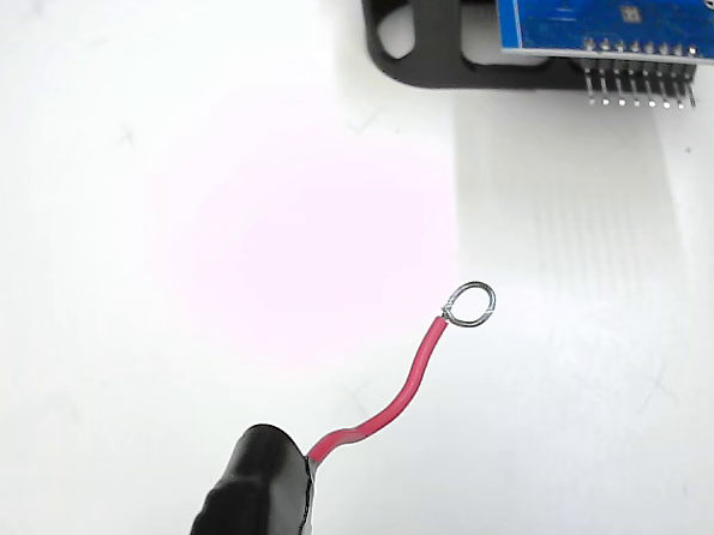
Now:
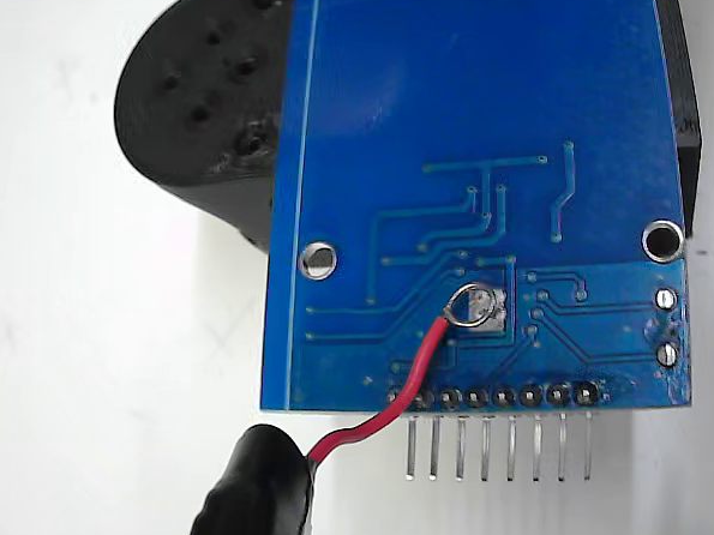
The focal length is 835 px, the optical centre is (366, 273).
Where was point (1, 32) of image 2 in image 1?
out of view
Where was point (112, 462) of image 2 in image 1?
[255, 209]
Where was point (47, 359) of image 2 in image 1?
[186, 141]
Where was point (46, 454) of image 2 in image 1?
[177, 210]
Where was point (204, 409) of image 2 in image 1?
[354, 167]
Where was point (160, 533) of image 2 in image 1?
[305, 259]
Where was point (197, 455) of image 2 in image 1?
[347, 198]
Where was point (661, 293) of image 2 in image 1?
out of view
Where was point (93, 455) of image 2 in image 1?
[233, 206]
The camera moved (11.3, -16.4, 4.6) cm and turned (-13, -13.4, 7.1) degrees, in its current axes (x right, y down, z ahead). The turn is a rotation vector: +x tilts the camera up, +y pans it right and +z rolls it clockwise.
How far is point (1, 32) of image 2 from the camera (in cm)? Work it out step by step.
Same point in image 1: out of view, so can't triangulate
Depth ≈ 36.3 cm
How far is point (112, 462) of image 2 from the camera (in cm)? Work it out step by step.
Same point in image 1: (255, 209)
Lens distortion: too large to triangulate
Depth ≈ 27.0 cm
